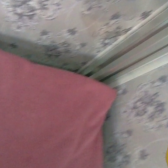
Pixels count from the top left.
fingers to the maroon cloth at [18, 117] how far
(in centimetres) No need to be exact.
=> Something like 13 cm.
